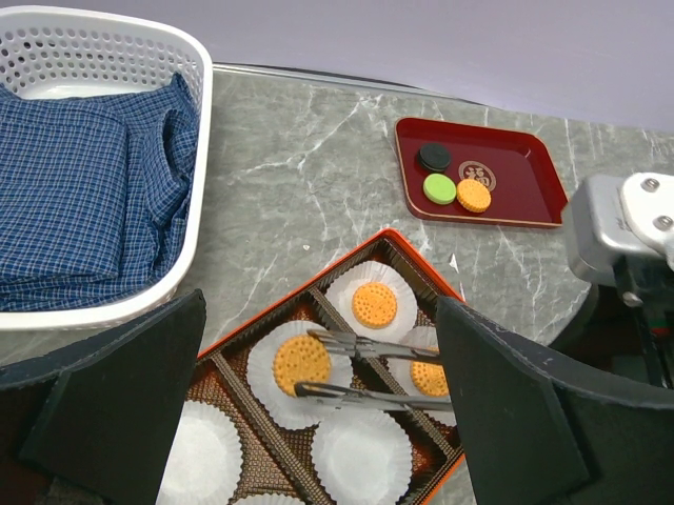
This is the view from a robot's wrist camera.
Q1. If a hand at the photo's centre retreats from the red tray near 509,160, does it go right or left?
A1. left

Q2. Which would hide a smaller part of the camera image when carried close to the lens, the orange cookie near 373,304 or the red tray near 509,160?
A2. the orange cookie

Q3. If x were measured rightward from the left edge, which of the white basket near 59,53 and the image centre would have the higher x, the centre or the object?
A3. the centre

Q4. If you kept only the pixel columns with index below width / 2, would the part of the white basket near 59,53 still be visible?
A4. yes

Q5. Suppose the robot's fingers can barely span the red tray near 509,160. Would they span the orange cookie?
A5. yes

